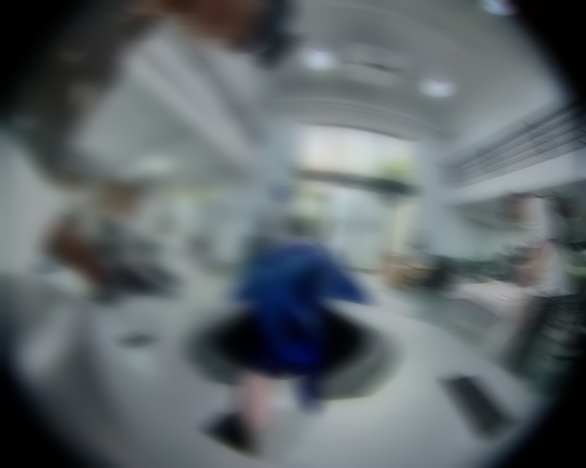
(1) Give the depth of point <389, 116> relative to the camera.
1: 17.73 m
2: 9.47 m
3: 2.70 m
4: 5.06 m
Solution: 3
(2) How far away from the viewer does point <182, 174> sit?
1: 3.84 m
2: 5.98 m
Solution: 1
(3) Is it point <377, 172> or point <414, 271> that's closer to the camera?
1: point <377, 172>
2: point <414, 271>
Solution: 2
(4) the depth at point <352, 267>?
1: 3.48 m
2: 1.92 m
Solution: 1
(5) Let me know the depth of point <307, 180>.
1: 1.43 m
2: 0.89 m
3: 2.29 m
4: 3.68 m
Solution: 4
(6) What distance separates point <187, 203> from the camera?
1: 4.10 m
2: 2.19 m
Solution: 1
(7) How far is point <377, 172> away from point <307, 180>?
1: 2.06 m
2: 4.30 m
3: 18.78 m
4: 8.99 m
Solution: 1
